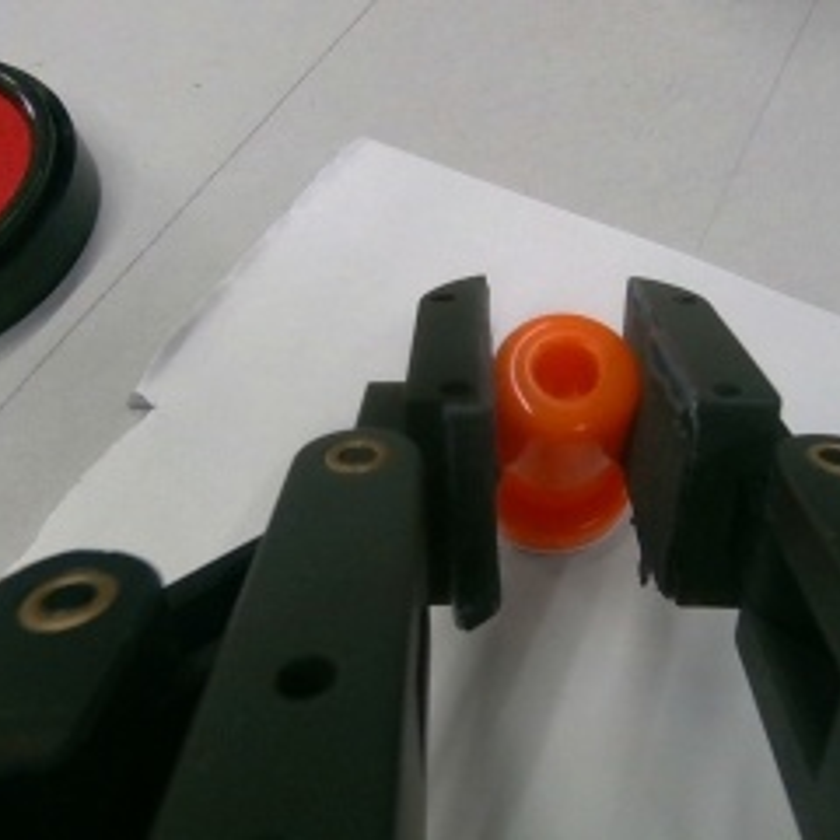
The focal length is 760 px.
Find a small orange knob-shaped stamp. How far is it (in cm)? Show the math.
Position in the image: (561, 362)
Edges: (567, 316), (567, 547)
Size in pixels = 547 - 316 = 231 px
Physical size: about 3.1 cm
Distance from the camera = focal length * physical size / size in pixels = 760 * 3.1 / 231 = 10.2 cm
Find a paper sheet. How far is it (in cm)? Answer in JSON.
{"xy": [600, 743], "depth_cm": 9.8}
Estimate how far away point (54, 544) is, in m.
0.110
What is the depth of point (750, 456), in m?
0.080
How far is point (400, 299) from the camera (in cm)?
13.2
